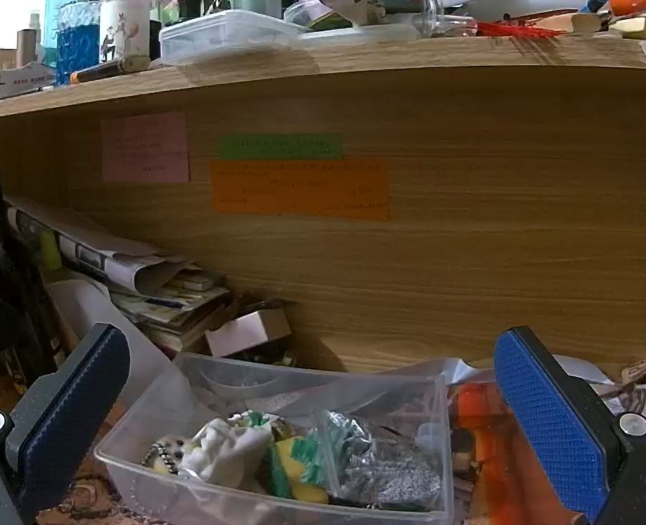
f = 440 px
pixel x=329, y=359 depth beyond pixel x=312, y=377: 0.12 m
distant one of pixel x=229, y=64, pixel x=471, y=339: pixel x=471, y=339
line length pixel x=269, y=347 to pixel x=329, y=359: 0.08 m
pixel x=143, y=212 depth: 0.54 m
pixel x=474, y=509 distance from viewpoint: 0.31 m
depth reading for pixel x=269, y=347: 0.48 m
